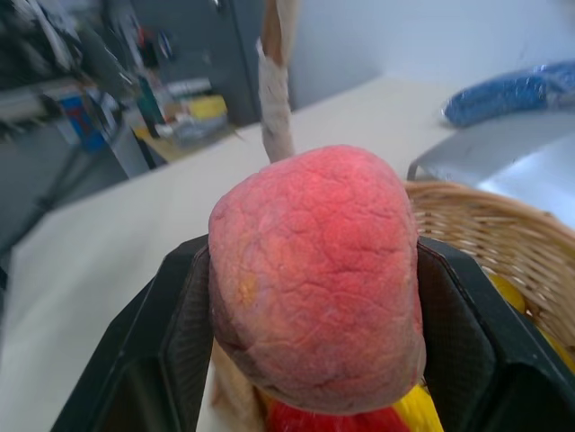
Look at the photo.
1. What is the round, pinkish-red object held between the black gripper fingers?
A peach, possibly artificial
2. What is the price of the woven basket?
The price of the basket cannot be determined from the photo.
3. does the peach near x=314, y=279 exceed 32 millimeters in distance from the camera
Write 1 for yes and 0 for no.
1
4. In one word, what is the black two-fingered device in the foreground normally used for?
Grasping
